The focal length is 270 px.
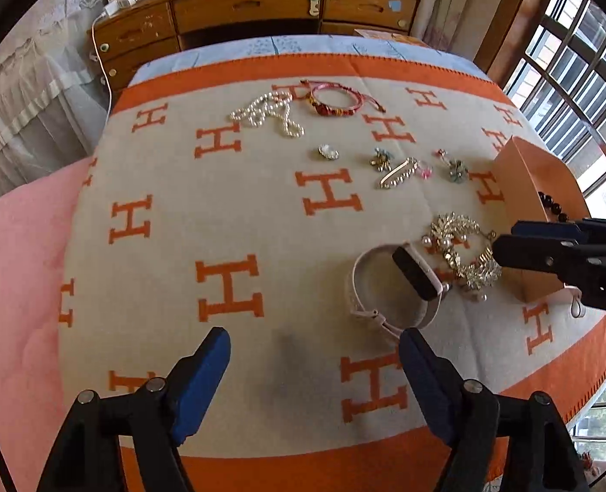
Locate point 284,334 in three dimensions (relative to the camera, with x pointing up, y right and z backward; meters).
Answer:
(-0.057, -0.012, -0.165)

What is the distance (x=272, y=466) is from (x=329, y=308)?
117mm

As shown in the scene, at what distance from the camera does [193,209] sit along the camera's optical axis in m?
0.203

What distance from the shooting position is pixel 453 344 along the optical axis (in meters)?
0.163

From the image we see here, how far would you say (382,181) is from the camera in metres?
0.216

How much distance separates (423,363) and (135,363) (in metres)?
0.184

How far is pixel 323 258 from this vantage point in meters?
0.188

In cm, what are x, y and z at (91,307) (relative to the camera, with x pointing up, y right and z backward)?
(-4.7, -17.6, -16.5)

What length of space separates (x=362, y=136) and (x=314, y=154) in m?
0.055

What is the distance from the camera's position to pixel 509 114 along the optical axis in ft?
0.998

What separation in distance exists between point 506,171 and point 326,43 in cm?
33.7

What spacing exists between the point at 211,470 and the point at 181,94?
0.387 m

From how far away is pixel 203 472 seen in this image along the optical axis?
12.1 cm

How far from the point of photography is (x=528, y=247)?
0.342ft

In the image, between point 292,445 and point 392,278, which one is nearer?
point 292,445

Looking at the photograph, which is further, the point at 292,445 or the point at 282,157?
the point at 282,157

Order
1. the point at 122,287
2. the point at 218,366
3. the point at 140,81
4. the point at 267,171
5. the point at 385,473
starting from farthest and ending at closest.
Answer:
the point at 140,81, the point at 267,171, the point at 122,287, the point at 385,473, the point at 218,366

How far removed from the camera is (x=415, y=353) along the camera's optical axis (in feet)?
0.296

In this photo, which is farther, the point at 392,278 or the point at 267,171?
the point at 267,171

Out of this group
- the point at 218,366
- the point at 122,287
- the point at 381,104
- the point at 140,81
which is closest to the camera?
the point at 218,366

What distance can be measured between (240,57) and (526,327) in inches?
18.93

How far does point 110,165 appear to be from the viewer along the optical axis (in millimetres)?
226

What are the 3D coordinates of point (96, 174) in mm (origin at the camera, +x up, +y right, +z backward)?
(84, -228, -221)
